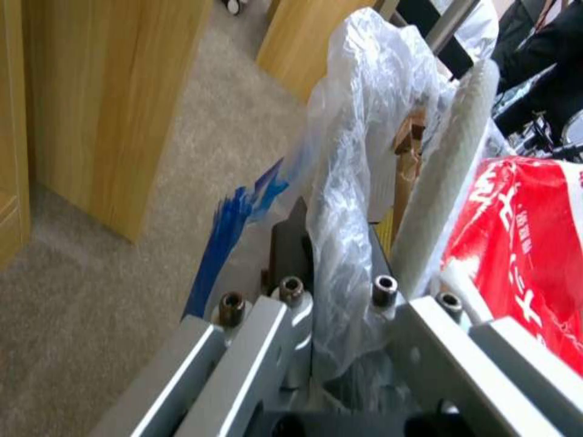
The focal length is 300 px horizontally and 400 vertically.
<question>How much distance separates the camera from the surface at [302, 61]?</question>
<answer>38.8 inches.</answer>
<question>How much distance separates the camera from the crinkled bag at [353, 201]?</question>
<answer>4.1 inches.</answer>
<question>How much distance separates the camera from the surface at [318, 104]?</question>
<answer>5.2 inches.</answer>
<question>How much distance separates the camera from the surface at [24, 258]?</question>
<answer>16.4 inches.</answer>
